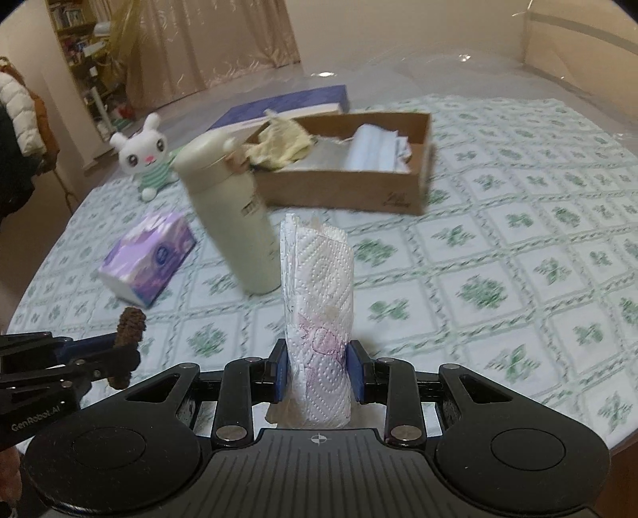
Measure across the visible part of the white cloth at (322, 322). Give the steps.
Physical size ≈ 3.0 cm
Edge pixels: (285, 320), (352, 325)
Size in pixels = √((352 − 285)² + (325 − 320)²) = 67 px
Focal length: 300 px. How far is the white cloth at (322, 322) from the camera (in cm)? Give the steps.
Distance = focal length × physical size / size in pixels = 300 × 3.0 / 67 = 13.4 cm
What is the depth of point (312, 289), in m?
0.130
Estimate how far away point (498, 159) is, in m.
0.412
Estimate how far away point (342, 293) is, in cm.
13.4
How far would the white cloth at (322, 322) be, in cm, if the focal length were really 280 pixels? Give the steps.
Distance = focal length × physical size / size in pixels = 280 × 3.0 / 67 = 12.5 cm
